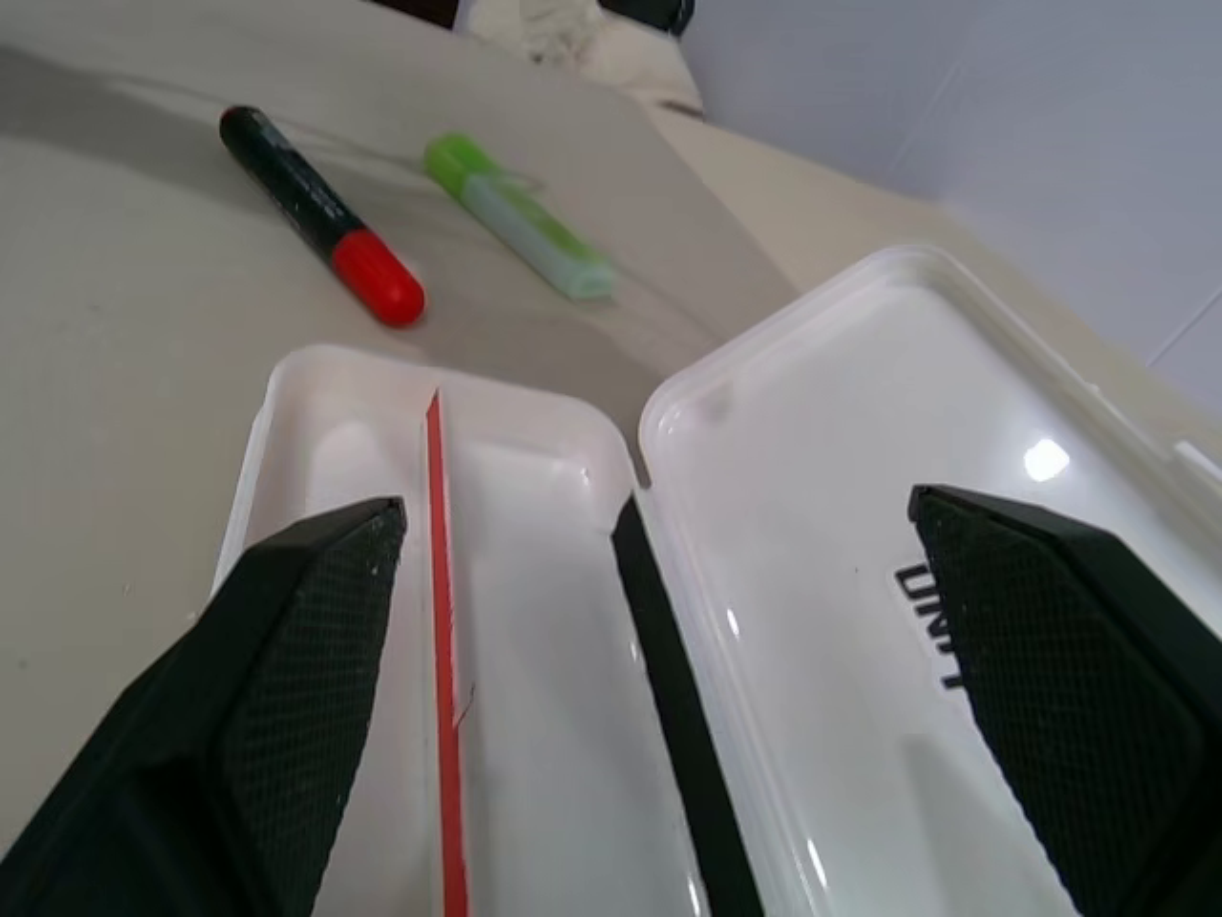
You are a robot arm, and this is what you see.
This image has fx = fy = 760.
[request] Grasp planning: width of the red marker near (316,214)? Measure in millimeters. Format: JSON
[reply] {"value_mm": 18}
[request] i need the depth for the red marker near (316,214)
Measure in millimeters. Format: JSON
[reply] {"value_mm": 253}
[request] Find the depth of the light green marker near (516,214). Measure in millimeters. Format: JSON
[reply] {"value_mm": 312}
